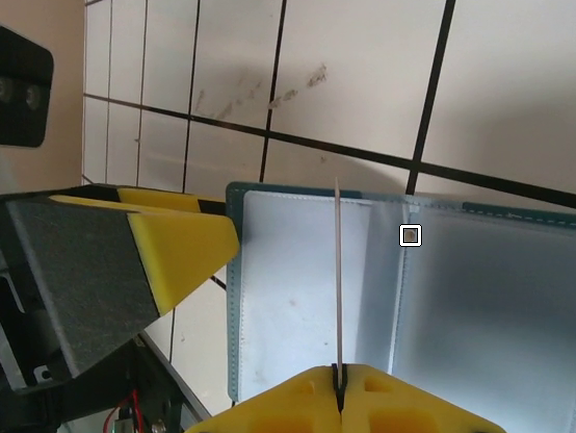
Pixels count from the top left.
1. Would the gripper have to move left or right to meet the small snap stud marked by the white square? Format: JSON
{"value": "right"}
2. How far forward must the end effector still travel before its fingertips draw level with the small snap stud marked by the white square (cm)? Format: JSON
{"value_cm": 6.5}
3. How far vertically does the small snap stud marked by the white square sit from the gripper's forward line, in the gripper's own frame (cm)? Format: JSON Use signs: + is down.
{"down_cm": -0.7}
